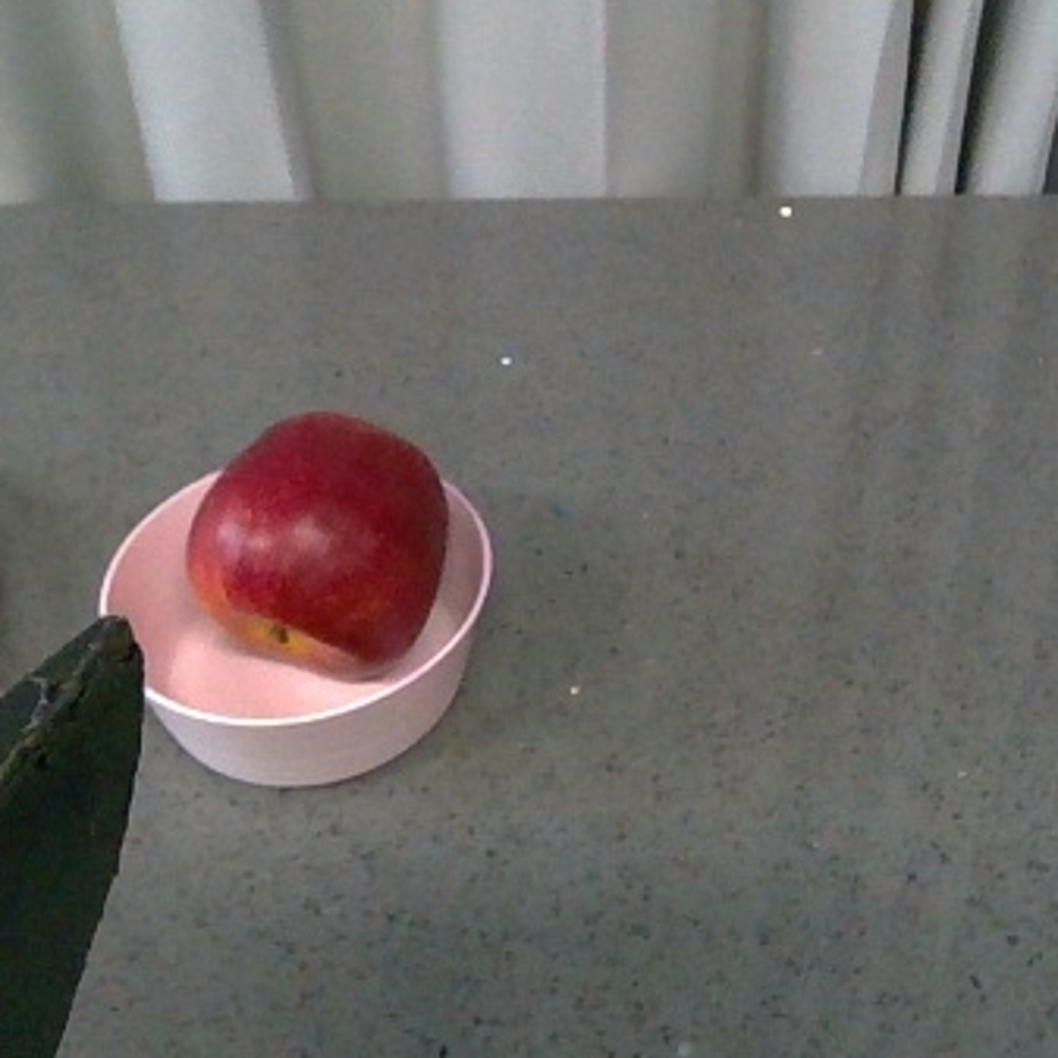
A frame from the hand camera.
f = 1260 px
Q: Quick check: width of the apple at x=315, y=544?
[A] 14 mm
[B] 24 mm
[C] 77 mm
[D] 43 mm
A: C
